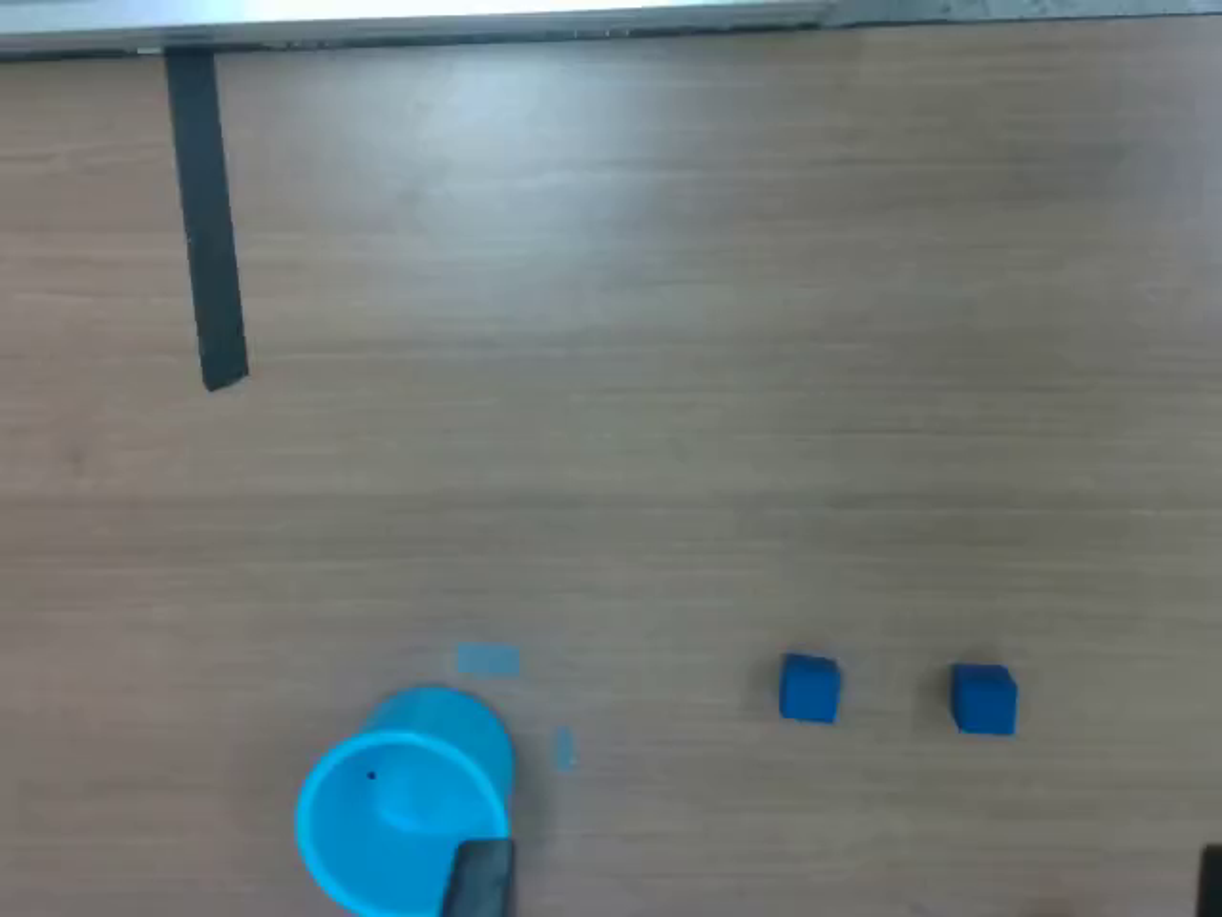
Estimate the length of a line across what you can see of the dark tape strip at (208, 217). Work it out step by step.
Actual size ≈ 2.3 cm
Opposite edges: (183, 220), (230, 215)
Size in the image = √((230 − 183)² + (220 − 215)²) = 47 px
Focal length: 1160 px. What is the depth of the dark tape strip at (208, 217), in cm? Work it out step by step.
Depth = focal length × actual size ÷ size in the image = 1160 × 2.3 ÷ 47 = 56.8 cm
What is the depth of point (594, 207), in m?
0.546
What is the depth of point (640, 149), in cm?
53.9
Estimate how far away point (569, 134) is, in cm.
54.0
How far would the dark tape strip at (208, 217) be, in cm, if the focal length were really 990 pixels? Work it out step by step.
Depth = focal length × actual size ÷ size in the image = 990 × 2.3 ÷ 47 = 48.4 cm
